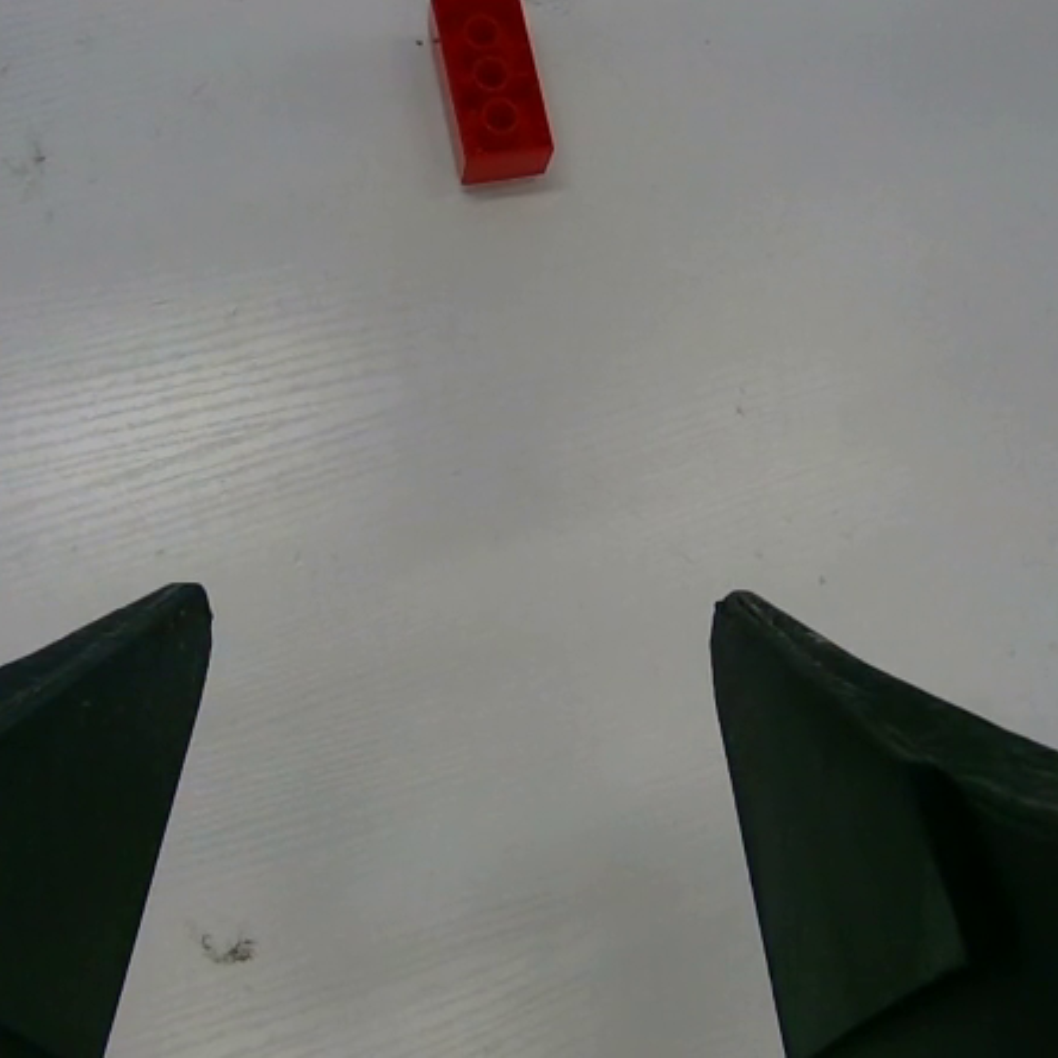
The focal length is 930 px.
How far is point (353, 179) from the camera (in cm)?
33.1
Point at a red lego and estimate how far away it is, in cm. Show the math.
Position in the image: (483, 53)
Endpoints: (444, 93), (537, 73)
Size in pixels = √((537 − 444)² + (93 − 73)²) = 95 px
Actual size ≈ 3.4 cm
Depth = focal length × actual size ÷ size in pixels = 930 × 3.4 ÷ 95 = 33.3 cm
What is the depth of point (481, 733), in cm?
31.2
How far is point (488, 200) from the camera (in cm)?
33.7
